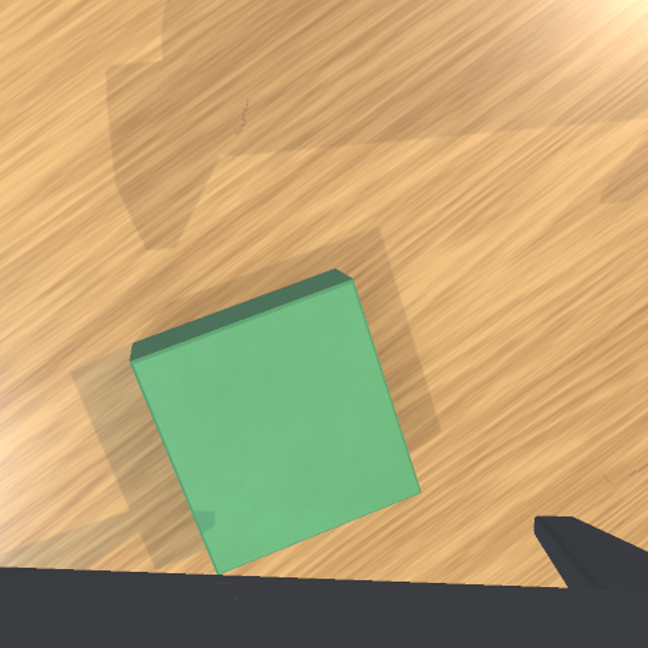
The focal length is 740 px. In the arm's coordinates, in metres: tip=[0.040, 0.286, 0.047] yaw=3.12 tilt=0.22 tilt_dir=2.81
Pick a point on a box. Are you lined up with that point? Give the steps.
Box: at (276, 418)
Spot straight below the gripper: (227, 407)
Gap right in the image: about 0.013 m
Gap up in the image: about -0.004 m
Image right, in the arm's axes = (cos(yaw), sin(yaw)) = (cos(3.12), sin(3.12)) = (-1.000, 0.022)
Image up, in the arm's axes = (-sin(yaw), cos(yaw)) = (-0.022, -1.000)
Move = gap right * image right + gap up * image up = 0.013 * (-1.000, 0.022) + (-0.004) * (-0.022, -1.000) = (-0.013, 0.004) m
Target = tip + move = (0.040, 0.286) + (-0.013, 0.004) = (0.027, 0.290) m
Distance to move = sqrt((-0.013)^2 + 0.004^2) = 0.014 m
Lined up (within 0.02 m)? 0.014 < 0.02, so yes
